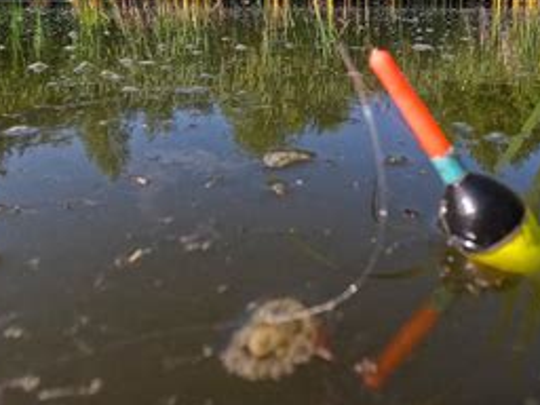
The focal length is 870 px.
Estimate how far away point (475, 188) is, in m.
0.19
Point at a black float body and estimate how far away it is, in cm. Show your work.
Pixel: (479, 211)
Edge pixels: (439, 214), (524, 209)
Apparent span = sqrt((524 - 439)^2 + (214 - 209)^2) = 85 px
True span ≈ 1.8 cm
Depth = focal length * true span / apparent span = 870 * 1.8 / 85 = 18.4 cm
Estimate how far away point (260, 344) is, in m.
0.17
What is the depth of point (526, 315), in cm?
17.5
